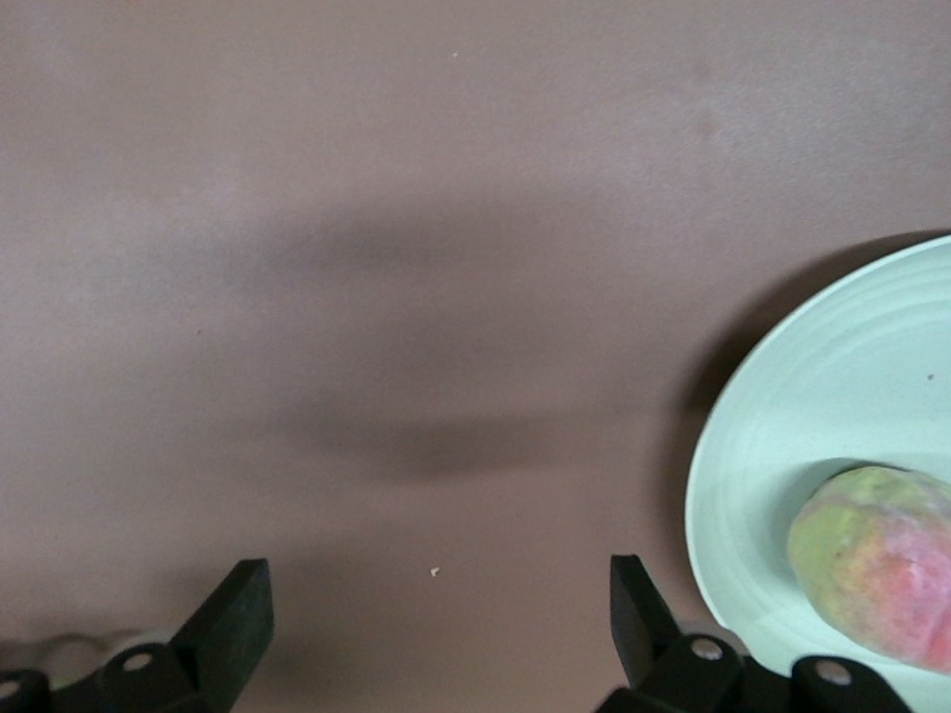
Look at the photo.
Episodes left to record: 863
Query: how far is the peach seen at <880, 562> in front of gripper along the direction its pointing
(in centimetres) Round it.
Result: 4 centimeters
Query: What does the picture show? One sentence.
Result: A robot gripper's black fingers are over a brownish surface, beside a pale green plate holding a green and pink fruit.
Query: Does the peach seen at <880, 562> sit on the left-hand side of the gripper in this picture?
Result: No
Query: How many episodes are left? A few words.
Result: 863 episodes
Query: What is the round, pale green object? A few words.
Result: A plate
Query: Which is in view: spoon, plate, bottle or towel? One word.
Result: Plate
